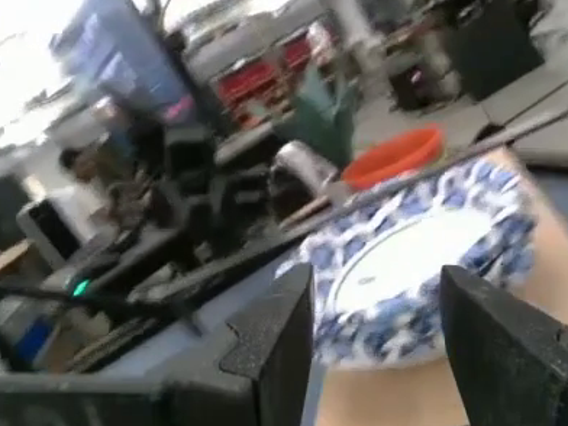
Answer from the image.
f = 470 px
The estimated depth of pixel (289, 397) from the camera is 0.08 m.
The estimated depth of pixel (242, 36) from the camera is 4.79 m.
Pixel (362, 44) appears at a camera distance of 4.98 m.
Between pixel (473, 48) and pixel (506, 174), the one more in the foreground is pixel (506, 174).
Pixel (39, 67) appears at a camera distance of 4.46 m.
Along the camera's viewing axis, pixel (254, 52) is 4.82 m out.
